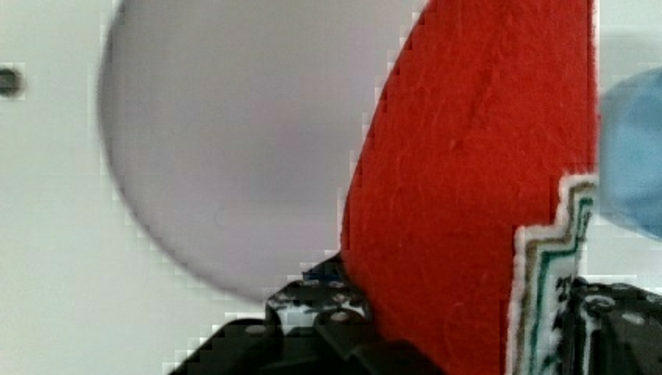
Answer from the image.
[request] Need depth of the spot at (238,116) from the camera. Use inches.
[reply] 11.5 inches
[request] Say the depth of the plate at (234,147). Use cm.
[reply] 29.4 centimetres
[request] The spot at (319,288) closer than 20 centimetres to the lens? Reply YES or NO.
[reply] YES
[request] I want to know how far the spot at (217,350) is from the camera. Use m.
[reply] 0.097 metres
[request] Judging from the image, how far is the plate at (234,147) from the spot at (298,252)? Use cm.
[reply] 7.5 centimetres
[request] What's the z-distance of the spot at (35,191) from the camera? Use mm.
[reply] 299 millimetres
